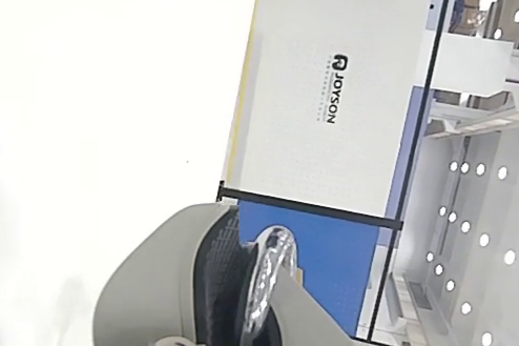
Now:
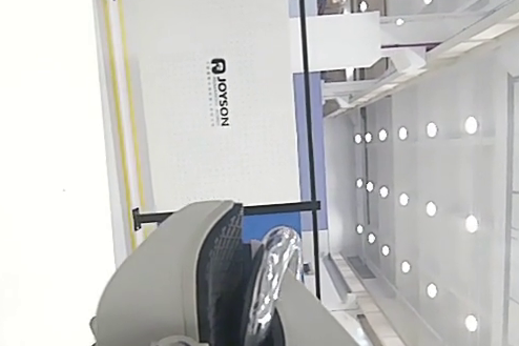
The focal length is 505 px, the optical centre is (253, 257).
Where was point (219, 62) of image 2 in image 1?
[341, 59]
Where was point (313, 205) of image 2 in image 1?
[396, 224]
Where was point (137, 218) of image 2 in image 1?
[221, 190]
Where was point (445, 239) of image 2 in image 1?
[516, 292]
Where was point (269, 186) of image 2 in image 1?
[356, 194]
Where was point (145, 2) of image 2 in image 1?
out of view
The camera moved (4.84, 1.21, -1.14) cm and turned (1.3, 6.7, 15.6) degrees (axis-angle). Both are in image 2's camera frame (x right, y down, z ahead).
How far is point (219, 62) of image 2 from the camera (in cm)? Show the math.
In image 1: (341, 59)
Lens distortion: small
Corrected for the turn = (341, 59) rotated by (-1.3, -6.7, -15.6) degrees = (228, 65)
Parallax in x = 228 - 219 = 9 px, too small to triangulate
Estimated depth ≈ 276.0 cm
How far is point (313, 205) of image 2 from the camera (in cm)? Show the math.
In image 1: (396, 224)
Lens distortion: small
Corrected for the turn = (396, 224) rotated by (-1.3, -6.7, -15.6) degrees = (322, 208)
Parallax in x = 322 - 313 = 9 px, too small to triangulate
Estimated depth ≈ 294.6 cm
